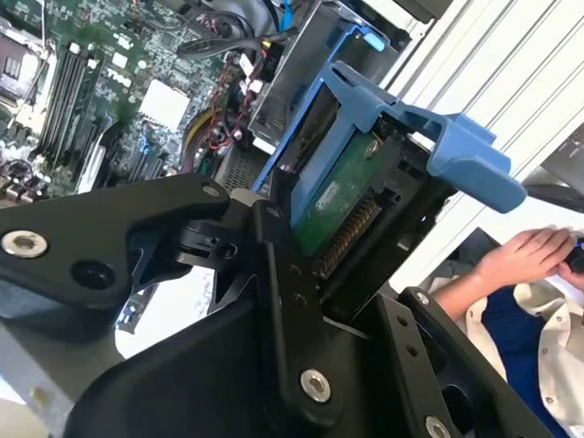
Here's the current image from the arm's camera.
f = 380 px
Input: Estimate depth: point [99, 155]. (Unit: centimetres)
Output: Approximately 38.9 centimetres.
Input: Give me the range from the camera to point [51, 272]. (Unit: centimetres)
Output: Approximately 6.1 centimetres.
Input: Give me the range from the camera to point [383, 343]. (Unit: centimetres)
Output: Approximately 9.3 centimetres.
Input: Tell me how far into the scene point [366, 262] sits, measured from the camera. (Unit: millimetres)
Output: Approximately 101 millimetres.
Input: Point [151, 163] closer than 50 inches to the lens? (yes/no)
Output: Yes.
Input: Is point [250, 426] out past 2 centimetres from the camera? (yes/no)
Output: Yes.
